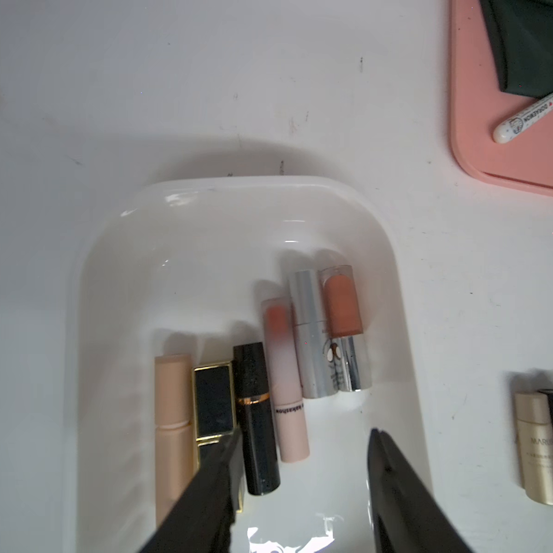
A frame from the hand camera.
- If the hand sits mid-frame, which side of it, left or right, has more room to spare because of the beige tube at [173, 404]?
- Right.
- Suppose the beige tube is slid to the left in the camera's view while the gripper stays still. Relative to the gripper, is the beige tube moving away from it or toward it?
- Away from it.
